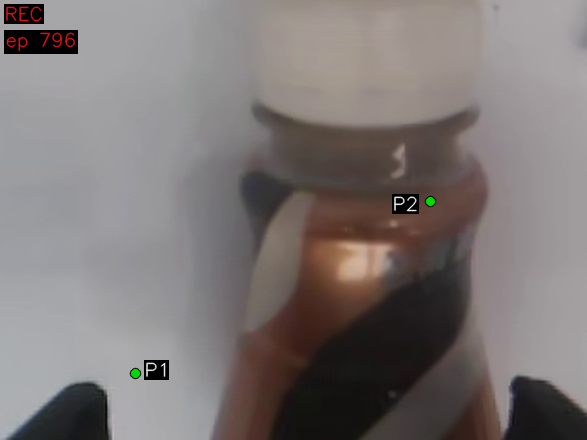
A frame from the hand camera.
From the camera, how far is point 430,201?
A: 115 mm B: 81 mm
A
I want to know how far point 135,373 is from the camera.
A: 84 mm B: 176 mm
B
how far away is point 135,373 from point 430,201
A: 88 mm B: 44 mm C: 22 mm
A
